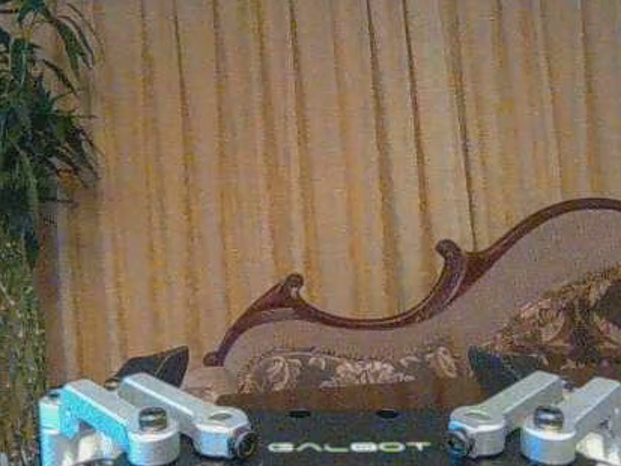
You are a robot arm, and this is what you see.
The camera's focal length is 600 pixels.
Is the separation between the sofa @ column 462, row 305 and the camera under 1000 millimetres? nope
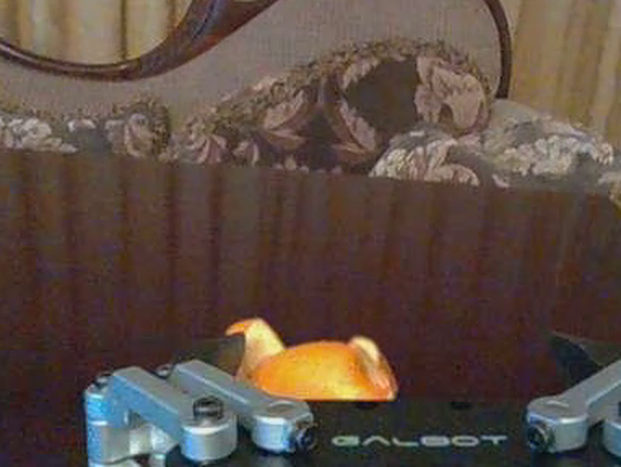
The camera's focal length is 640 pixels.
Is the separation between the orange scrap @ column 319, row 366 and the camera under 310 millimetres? yep
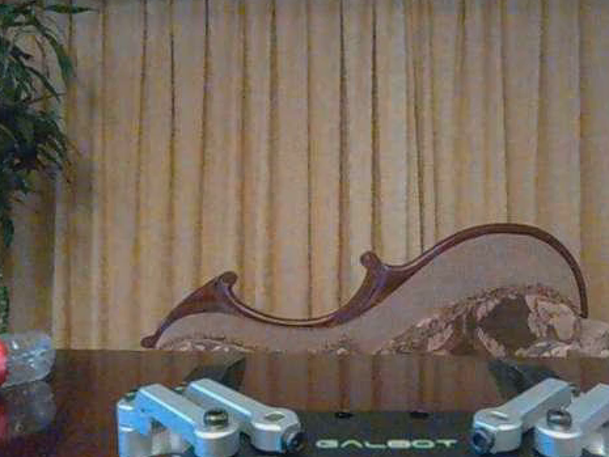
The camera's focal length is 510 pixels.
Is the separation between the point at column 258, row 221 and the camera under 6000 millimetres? yep
